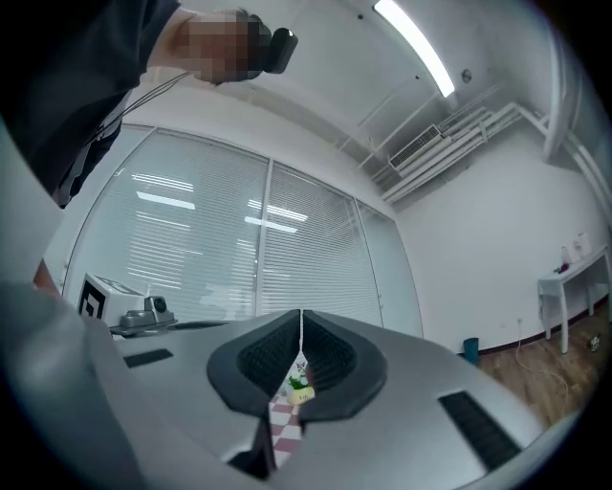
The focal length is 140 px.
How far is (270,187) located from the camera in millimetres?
1076

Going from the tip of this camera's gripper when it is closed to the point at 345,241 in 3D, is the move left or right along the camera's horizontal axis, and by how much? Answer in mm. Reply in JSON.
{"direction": "right", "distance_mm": 391}

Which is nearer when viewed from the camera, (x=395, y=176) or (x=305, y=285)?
(x=305, y=285)

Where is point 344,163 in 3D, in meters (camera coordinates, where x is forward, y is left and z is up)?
(2.072, -0.647, 1.225)

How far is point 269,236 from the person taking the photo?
898 millimetres

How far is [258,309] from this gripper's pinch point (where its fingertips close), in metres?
0.681

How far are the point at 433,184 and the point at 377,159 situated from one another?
1100 millimetres

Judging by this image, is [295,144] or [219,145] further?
[295,144]

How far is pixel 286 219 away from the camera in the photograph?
1.033m

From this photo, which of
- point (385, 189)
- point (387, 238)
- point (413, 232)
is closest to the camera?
point (387, 238)

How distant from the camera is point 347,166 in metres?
2.084

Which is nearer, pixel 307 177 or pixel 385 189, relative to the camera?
pixel 307 177

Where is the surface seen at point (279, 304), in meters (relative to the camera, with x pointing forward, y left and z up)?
(0.756, 0.133, -0.355)

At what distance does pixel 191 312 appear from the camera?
1.723 feet

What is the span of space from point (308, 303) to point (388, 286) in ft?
3.400

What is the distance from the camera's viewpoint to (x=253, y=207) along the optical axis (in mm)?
931

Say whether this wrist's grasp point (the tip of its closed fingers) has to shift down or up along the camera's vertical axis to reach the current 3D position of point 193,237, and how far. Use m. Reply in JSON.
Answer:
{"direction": "up", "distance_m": 0.069}

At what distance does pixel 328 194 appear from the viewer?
1473 millimetres

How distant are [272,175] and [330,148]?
1.453 metres

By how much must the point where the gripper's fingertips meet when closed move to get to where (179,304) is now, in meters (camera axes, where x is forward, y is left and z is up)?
(0.401, 0.562, -0.240)

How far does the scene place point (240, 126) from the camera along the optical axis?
3.898 ft

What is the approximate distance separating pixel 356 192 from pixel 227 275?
5.768ft

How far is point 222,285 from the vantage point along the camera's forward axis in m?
0.649

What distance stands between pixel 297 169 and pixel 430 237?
7.232ft

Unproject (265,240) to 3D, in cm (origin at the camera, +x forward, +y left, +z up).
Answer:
(87.2, 23.6, 0.1)

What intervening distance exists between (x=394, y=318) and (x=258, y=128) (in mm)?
2483

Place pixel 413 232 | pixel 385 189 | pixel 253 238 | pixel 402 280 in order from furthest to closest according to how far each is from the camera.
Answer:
pixel 385 189 > pixel 413 232 > pixel 402 280 > pixel 253 238
